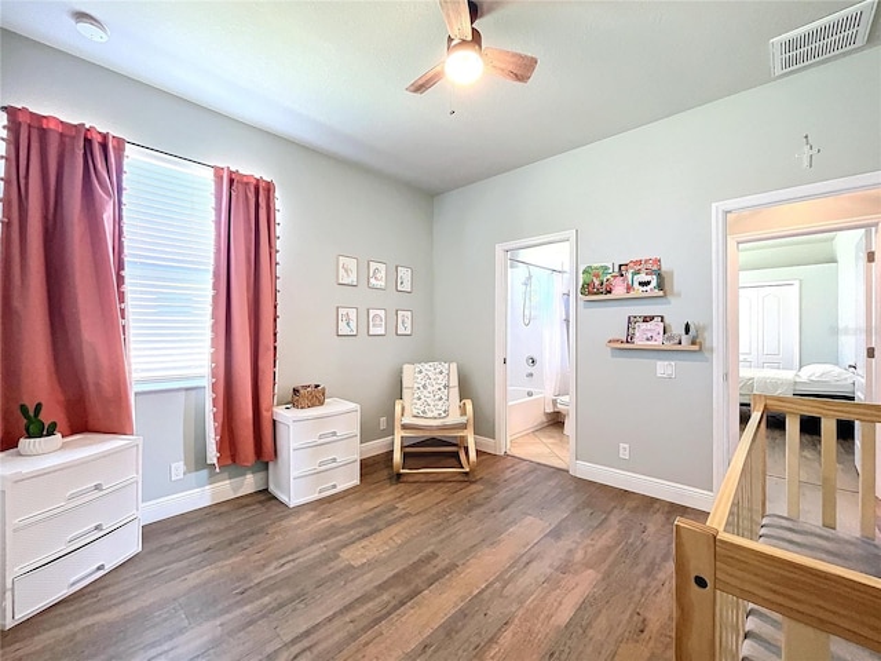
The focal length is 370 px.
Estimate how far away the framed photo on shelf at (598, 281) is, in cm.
296.7
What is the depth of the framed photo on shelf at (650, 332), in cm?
277.3
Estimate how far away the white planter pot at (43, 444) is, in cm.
173.6
